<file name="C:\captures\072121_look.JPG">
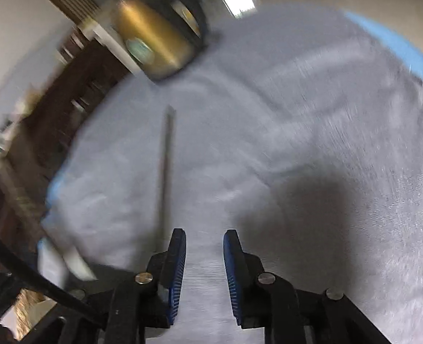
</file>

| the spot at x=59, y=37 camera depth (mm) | 1571 |
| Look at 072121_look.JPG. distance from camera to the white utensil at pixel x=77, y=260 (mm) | 344 |
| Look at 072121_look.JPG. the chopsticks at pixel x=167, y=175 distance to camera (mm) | 329 |
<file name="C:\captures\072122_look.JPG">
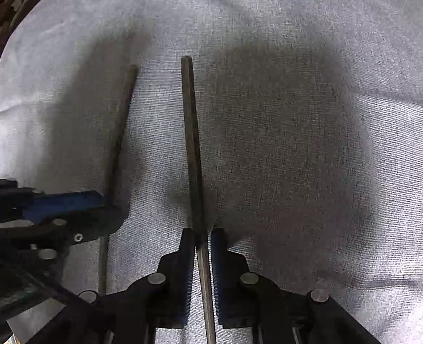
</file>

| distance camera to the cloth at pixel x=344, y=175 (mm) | 107 |
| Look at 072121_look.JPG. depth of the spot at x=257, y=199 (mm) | 237 |
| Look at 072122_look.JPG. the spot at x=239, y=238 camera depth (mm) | 121 |
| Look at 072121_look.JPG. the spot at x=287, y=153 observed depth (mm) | 245 |
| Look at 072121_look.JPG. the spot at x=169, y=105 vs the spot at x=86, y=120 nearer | spot at x=169, y=105 |
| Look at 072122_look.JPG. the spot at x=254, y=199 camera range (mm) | 120 |
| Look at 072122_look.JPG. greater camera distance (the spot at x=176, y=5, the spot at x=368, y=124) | spot at x=176, y=5 |
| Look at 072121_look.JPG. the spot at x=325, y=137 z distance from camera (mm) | 229 |
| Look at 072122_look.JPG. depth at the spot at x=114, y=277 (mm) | 142 |
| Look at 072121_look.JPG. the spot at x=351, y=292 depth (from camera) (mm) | 144 |
